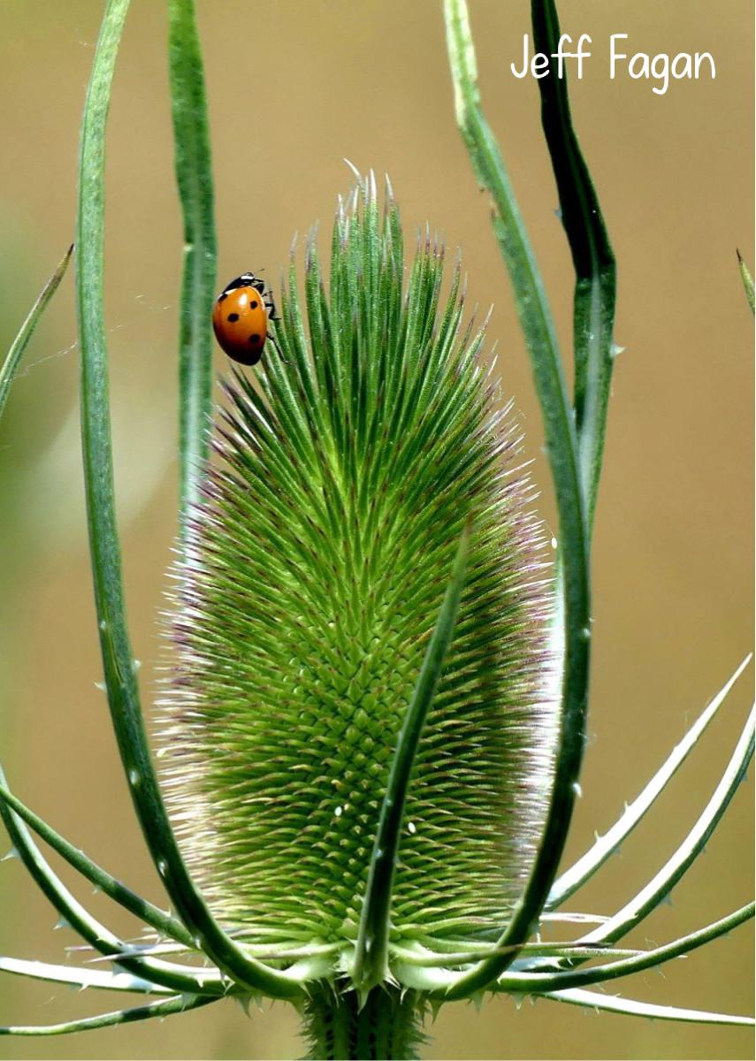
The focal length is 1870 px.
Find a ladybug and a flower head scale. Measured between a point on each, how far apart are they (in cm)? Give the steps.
Ladybug: pixel (243, 318), depth ~ 15.6 cm
Flower head scale: pixel (361, 616), depth ~ 14.1 cm
Gap in the image plane ~ 2.6 cm
Depth gap = 15.6 - 14.1 = 1.5 cm
Distance = sqrt(gap in the image plane**2 + depth gap**2) = sqrt(2.6**2 + 1.5**2) = 3.0 cm
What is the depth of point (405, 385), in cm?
14.0
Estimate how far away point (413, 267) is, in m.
0.142
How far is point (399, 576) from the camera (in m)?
0.141
